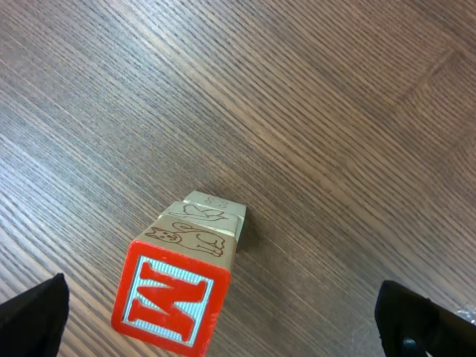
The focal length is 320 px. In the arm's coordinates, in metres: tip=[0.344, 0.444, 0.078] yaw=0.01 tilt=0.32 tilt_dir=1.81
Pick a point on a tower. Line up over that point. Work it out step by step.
Tower: at (180, 268)
Where the gripper would land: (221, 295)
Gap right in the image ≈ -0.011 m
Gap up in the image ≈ 0.010 m
Image right, in the arm's axes = (cos(yaw), sin(yaw)) = (cos(0.01), sin(0.01)) = (1.000, 0.010)
Image up, in the arm's axes = (-sin(yaw), cos(yaw)) = (-0.010, 1.000)
Move = gap right × image right + gap up × image up = -0.011 × (1.000, 0.010) + 0.010 × (-0.010, 1.000) = (-0.011, 0.010) m
New position = tip + move = (0.344, 0.444) + (-0.011, 0.010) = (0.333, 0.454) m
Distance to move = √((-0.011)² + 0.010²) = 0.015 m
Lined up to begin with (within 0.02 m)? 0.015 < 0.02, so yes
